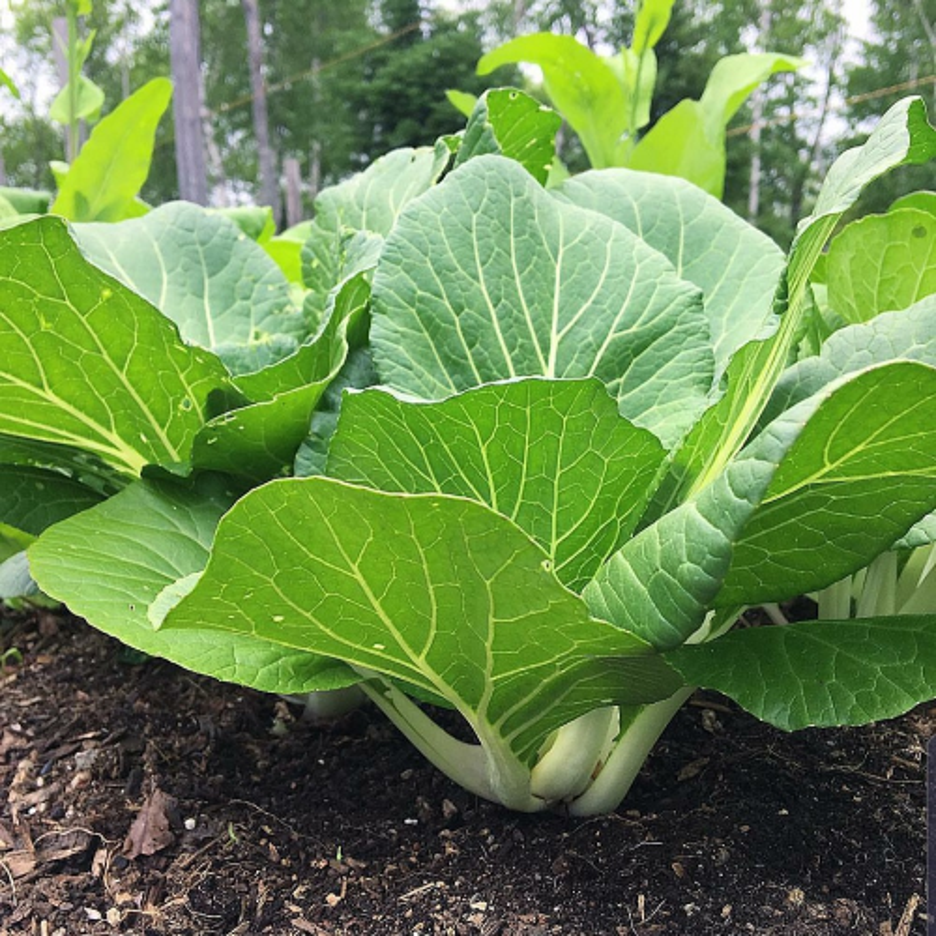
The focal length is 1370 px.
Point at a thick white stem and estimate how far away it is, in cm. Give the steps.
Location: (459, 755)
Edges: (362, 686), (541, 809)
Span in pixels = √((541 − 362)² + (809 − 686)²) = 217 px
True span ≈ 7.6 cm
Depth = focal length × true span ÷ span in pixels = 1370 × 7.6 ÷ 217 = 48.0 cm
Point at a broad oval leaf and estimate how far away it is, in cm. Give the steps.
Location: (418, 605)
Edges: (216, 538), (672, 687)
Span in pixels = √((672 − 216)² + (687 − 538)²) = 480 px
True span ≈ 13.9 cm
Depth = focal length × true span ÷ span in pixels = 1370 × 13.9 ÷ 480 = 39.7 cm
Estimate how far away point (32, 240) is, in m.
0.444
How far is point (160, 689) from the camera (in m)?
0.574
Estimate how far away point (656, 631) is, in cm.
38.8
